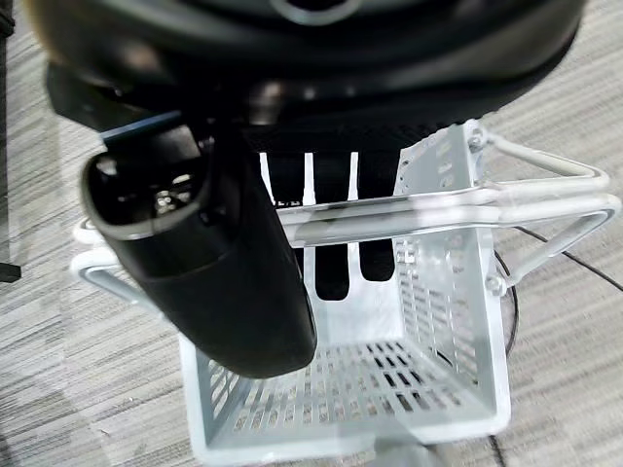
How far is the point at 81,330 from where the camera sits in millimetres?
801

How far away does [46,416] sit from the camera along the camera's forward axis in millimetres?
753

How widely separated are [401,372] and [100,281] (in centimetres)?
29.8

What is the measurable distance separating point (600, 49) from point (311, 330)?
99.4 cm

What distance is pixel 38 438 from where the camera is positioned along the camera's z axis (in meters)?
0.741

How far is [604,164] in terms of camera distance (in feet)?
1.930

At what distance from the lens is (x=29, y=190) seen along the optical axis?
1017mm

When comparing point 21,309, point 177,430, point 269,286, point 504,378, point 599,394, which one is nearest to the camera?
point 269,286

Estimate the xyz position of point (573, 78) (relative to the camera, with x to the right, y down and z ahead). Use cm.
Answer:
(59.4, -37.0, 65.4)

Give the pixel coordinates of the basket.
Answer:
(447, 320)

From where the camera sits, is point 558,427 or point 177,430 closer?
point 558,427

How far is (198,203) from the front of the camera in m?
0.049

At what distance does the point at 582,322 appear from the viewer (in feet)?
1.775

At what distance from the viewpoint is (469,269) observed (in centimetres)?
24.8

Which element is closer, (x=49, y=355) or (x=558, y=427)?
(x=558, y=427)

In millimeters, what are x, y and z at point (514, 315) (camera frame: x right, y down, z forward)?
(395, 143, 568)

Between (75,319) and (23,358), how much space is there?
195 mm

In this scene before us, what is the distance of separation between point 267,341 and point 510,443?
0.662 meters
